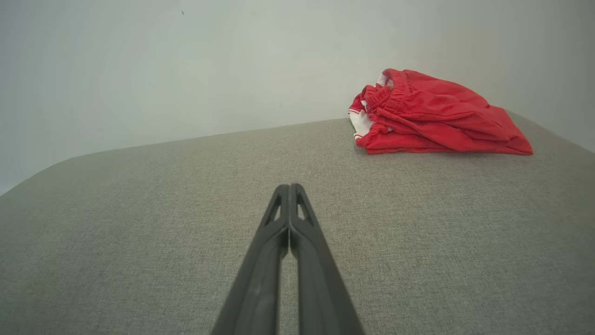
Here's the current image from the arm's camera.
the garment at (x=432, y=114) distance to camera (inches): 10.2
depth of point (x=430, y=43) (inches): 19.5
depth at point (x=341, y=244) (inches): 7.8
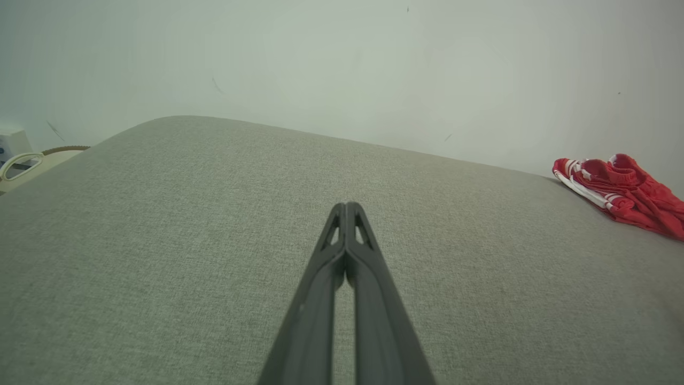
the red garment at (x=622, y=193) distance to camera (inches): 15.0
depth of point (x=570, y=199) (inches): 16.3
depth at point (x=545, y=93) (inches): 23.0
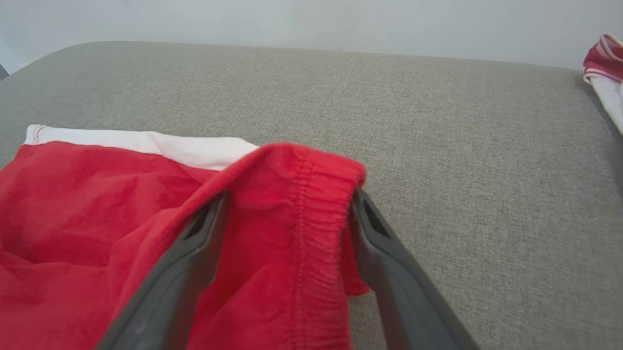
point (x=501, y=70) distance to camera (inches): 10.9
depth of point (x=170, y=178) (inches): 6.8
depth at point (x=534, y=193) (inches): 6.7
